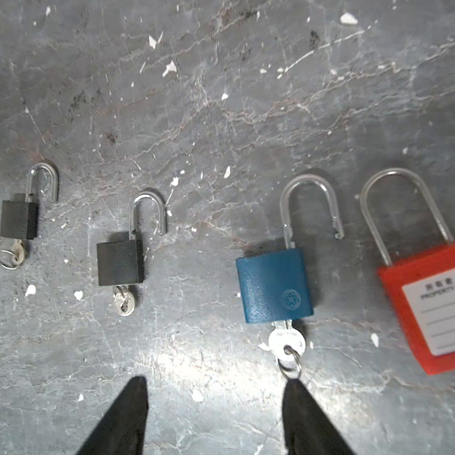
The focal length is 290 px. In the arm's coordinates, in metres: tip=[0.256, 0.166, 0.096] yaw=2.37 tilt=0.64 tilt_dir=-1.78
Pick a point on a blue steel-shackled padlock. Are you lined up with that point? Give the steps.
Blue steel-shackled padlock: pixel (274, 286)
Going straight down, the gripper lands at: (266, 323)
Error right in the picture: about 0.007 m
Error up in the picture: about 0.023 m
Picture right, in the arm's axes = (cos(yaw), sin(yaw)) = (cos(2.37), sin(2.37)) = (-0.717, 0.697)
Picture up, in the arm's axes = (-sin(yaw), cos(yaw)) = (-0.697, -0.717)
Move = error right * picture right + error up * picture up = 0.007 * (-0.717, 0.697) + 0.023 * (-0.697, -0.717) = (-0.021, -0.012) m
Target = tip + move = (0.256, 0.166) + (-0.021, -0.012) = (0.235, 0.154) m
Distance to move = sqrt((-0.021)^2 + (-0.012)^2) = 0.024 m
Lined up (within 0.02 m)? 0.024 >= 0.02, so no
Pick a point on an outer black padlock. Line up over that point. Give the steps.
Outer black padlock: pixel (19, 220)
Going straight down, the gripper lands at: (266, 323)
Error right in the picture: about -0.195 m
Error up in the picture: about 0.063 m
Picture right, in the arm's axes = (cos(yaw), sin(yaw)) = (cos(2.37), sin(2.37)) = (-0.717, 0.697)
Picture up, in the arm's axes = (-sin(yaw), cos(yaw)) = (-0.697, -0.717)
Move = error right * picture right + error up * picture up = -0.195 * (-0.717, 0.697) + 0.063 * (-0.697, -0.717) = (0.096, -0.181) m
Target = tip + move = (0.256, 0.166) + (0.096, -0.181) = (0.352, -0.015) m
Distance to move = sqrt(0.096^2 + (-0.181)^2) = 0.205 m
Lined up to begin with (within 0.02 m)? 0.205 >= 0.02, so no
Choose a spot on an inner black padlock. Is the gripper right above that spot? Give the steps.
Inner black padlock: pixel (119, 262)
Going straight down, the gripper lands at: (266, 323)
Error right in the picture: about -0.095 m
Error up in the picture: about 0.033 m
Picture right, in the arm's axes = (cos(yaw), sin(yaw)) = (cos(2.37), sin(2.37)) = (-0.717, 0.697)
Picture up, in the arm's axes = (-sin(yaw), cos(yaw)) = (-0.697, -0.717)
Move = error right * picture right + error up * picture up = -0.095 * (-0.717, 0.697) + 0.033 * (-0.697, -0.717) = (0.045, -0.090) m
Target = tip + move = (0.256, 0.166) + (0.045, -0.090) = (0.301, 0.076) m
Distance to move = sqrt(0.045^2 + (-0.090)^2) = 0.101 m
Lined up (within 0.02 m)? 0.101 >= 0.02, so no
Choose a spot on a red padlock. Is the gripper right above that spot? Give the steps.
Red padlock: pixel (451, 306)
Going straight down, the gripper lands at: (266, 323)
Error right in the picture: about 0.084 m
Error up in the picture: about 0.019 m
Picture right, in the arm's axes = (cos(yaw), sin(yaw)) = (cos(2.37), sin(2.37)) = (-0.717, 0.697)
Picture up, in the arm's axes = (-sin(yaw), cos(yaw)) = (-0.697, -0.717)
Move = error right * picture right + error up * picture up = 0.084 * (-0.717, 0.697) + 0.019 * (-0.697, -0.717) = (-0.073, 0.045) m
Target = tip + move = (0.256, 0.166) + (-0.073, 0.045) = (0.183, 0.211) m
Distance to move = sqrt((-0.073)^2 + 0.045^2) = 0.086 m
Lined up (within 0.02 m)? 0.086 >= 0.02, so no
